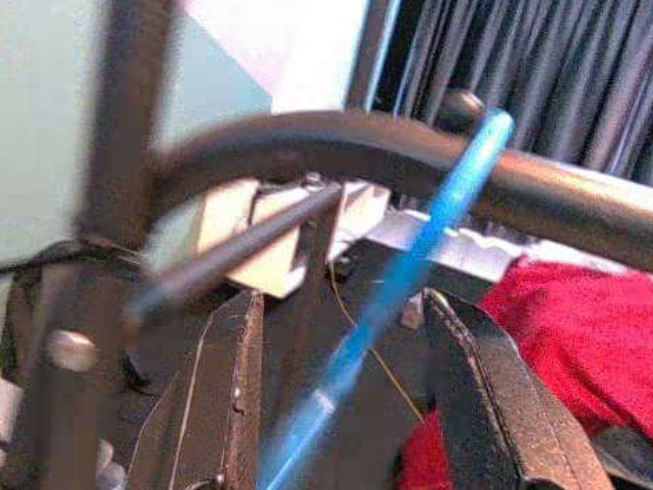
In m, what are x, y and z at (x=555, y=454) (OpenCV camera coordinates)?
(0.028, 0.026, 0.072)

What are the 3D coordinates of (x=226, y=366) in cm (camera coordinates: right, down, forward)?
(-1.5, 1.8, 8.4)

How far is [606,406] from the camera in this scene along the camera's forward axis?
114.6cm

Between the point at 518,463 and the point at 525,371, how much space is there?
0.056 feet

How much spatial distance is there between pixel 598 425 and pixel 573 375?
0.334 ft

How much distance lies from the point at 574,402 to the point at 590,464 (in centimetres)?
121.0

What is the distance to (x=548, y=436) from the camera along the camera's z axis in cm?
7.4

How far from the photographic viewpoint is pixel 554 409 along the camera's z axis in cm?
7.9

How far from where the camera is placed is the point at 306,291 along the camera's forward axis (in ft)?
2.085

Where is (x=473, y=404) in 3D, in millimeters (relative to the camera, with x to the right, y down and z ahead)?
(21, 23, 83)

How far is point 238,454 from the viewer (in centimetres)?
7.3

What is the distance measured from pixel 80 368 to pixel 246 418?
0.344 feet

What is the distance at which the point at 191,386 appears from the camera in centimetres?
8.1

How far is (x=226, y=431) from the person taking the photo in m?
0.073

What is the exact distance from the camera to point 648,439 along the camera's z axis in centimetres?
113.5

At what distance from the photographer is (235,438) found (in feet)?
0.240
